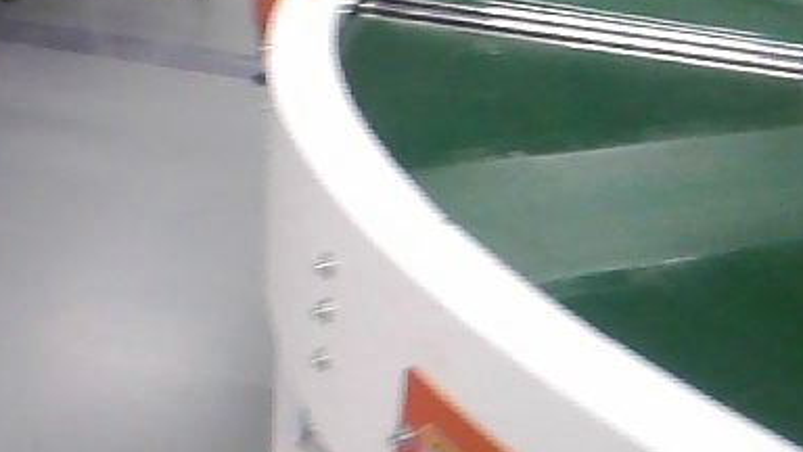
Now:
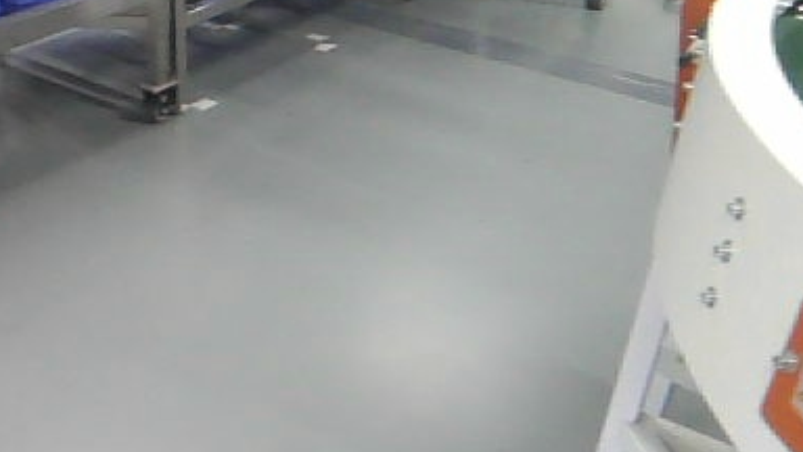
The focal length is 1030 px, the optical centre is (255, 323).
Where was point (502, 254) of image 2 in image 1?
[149, 269]
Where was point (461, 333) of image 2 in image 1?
[118, 368]
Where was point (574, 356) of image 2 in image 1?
[235, 368]
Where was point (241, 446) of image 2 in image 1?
out of view
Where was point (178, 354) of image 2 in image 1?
out of view
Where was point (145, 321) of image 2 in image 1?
out of view
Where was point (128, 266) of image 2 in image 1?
out of view
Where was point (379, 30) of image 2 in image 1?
out of view
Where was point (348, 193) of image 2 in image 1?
out of view
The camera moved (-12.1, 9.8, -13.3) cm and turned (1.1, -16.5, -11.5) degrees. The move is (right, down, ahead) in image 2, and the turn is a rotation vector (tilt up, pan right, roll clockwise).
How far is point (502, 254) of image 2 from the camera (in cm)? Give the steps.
Match in image 1: (149, 269)
Lens distortion: small
With the camera's turn undone = (149, 269) rotated by (-1.1, 16.5, 11.5) degrees = (457, 298)
Disparity in x = 457 - 502 = -45 px
Pixels from centre = 457 - 255 = 202 px
Depth = (focal length * move right - pixels from centre * move ahead) / disparity = (1030 * (-12.1) - 202 * (-13.3)) / (-45) = (-12463 - (-2686.6)) / (-45) = -9776.4 / (-45) = 217.3 cm
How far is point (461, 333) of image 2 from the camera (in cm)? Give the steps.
Match in image 1: (118, 368)
Lens distortion: small
With the camera's turn undone = (118, 368) rotated by (-1.1, 16.5, 11.5) degrees = (406, 390)
Disparity in y = 390 - 333 = 57 px
Pixels from centre = 390 - 323 = 67 px
Depth = (focal length * move down - pixels from centre * move ahead) / disparity = (1030 * 9.8 - 67 * (-13.3)) / 57 = (10094 - (-891.1)) / 57 = 10985.1 / 57 = 192.7 cm
